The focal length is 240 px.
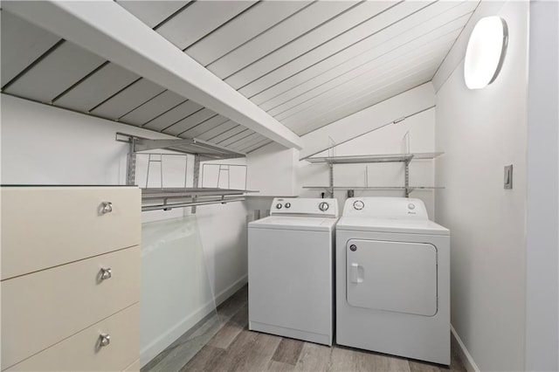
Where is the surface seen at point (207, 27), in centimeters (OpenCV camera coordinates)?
(-30, -65, 99)

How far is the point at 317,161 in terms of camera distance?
8.74ft

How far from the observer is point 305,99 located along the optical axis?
1938mm

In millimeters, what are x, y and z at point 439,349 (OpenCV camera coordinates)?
(1057, 1080, 1587)

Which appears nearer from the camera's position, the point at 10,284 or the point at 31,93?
the point at 10,284

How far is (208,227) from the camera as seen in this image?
224cm

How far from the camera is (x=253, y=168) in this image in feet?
9.40

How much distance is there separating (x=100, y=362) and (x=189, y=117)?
1362 mm

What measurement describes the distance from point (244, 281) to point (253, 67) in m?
2.38

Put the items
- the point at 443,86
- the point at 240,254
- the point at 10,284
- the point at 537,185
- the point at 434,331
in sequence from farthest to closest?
the point at 240,254 → the point at 443,86 → the point at 434,331 → the point at 537,185 → the point at 10,284

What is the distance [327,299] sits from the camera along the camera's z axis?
177cm

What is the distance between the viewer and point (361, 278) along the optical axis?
1730mm

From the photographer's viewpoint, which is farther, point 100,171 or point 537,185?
point 100,171

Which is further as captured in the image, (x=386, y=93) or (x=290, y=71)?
(x=386, y=93)

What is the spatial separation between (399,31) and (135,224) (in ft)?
5.86

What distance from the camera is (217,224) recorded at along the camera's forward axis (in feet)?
7.81

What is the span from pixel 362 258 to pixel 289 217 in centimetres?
80

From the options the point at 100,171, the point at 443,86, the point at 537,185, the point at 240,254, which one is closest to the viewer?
the point at 537,185

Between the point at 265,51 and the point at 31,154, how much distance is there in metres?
1.15

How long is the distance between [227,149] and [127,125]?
2.01 ft

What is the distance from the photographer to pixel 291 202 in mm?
2375

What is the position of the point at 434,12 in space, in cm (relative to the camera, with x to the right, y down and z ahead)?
(89, -99, 138)

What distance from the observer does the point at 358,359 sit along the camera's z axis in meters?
1.66
